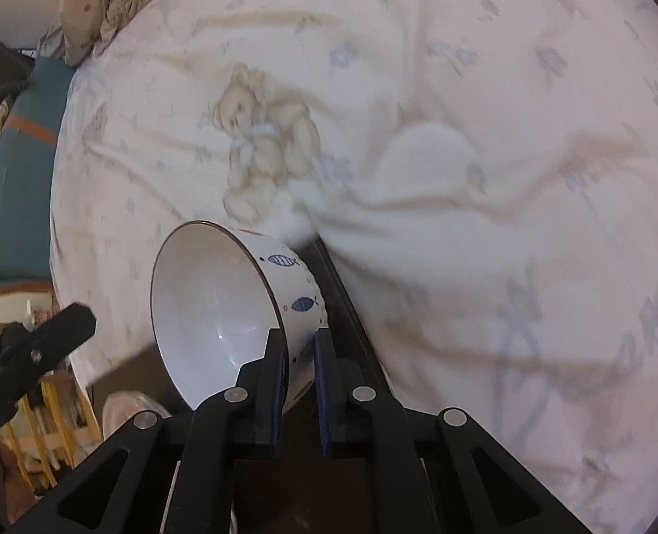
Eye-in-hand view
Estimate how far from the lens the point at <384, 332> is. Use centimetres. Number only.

15.0

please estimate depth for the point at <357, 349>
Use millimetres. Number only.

160

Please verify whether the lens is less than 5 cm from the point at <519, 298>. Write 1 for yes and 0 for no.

0

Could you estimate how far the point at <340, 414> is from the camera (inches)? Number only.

2.9

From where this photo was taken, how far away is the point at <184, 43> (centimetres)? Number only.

23.6

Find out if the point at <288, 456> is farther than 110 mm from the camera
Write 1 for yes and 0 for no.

1

